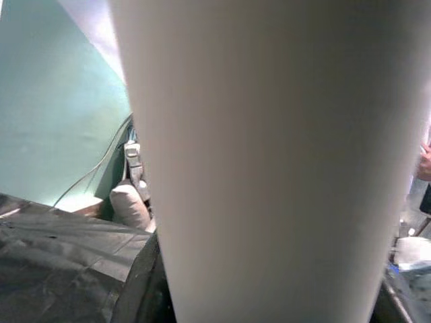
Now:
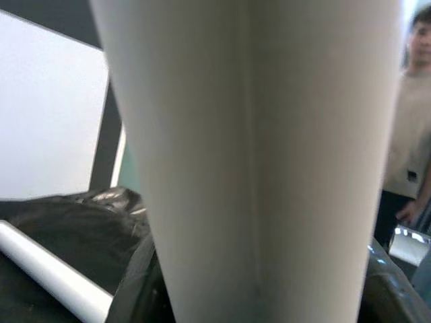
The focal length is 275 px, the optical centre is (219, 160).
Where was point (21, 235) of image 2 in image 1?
out of view
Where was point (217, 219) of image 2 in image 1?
out of view
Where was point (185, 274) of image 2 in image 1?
out of view
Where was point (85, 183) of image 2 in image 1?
out of view
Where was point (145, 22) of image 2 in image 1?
out of view
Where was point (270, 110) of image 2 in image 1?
out of view
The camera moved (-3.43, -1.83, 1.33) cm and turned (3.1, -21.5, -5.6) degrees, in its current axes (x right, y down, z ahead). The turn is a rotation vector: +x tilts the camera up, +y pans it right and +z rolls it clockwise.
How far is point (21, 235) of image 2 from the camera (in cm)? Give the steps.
Match in image 1: out of view, so can't triangulate
Depth by eye ≈ 36.1 cm
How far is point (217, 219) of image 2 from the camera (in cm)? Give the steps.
Match in image 1: out of view, so can't triangulate
Depth by eye ≈ 5.0 cm
